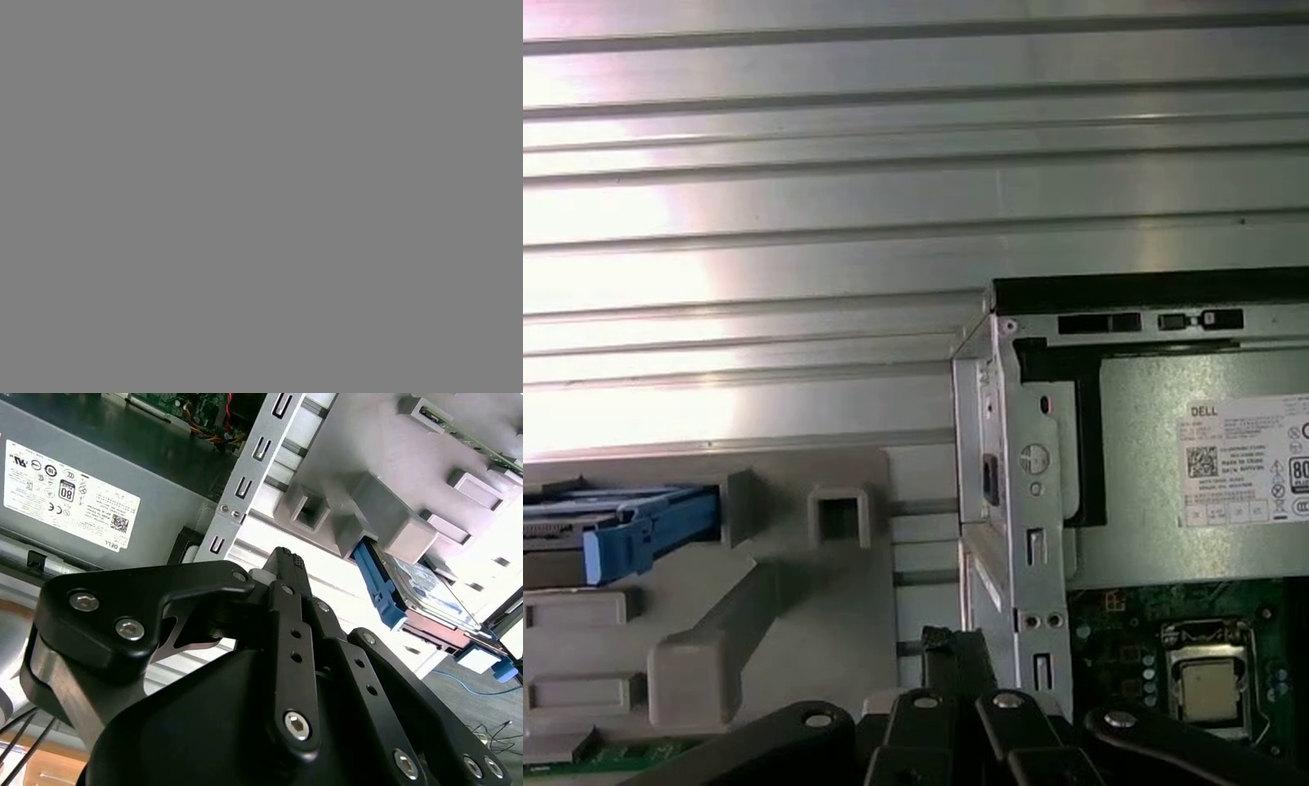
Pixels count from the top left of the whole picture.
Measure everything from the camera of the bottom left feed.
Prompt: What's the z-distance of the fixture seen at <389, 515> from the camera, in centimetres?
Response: 23.7 centimetres

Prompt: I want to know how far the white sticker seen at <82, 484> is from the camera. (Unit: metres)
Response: 0.190 metres

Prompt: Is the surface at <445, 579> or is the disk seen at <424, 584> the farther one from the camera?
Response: The surface at <445, 579>

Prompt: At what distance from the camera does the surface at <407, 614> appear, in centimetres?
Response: 23.4 centimetres

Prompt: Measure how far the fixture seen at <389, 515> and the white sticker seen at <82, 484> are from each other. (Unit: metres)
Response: 0.206 metres

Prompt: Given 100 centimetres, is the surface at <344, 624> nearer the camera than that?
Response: Yep

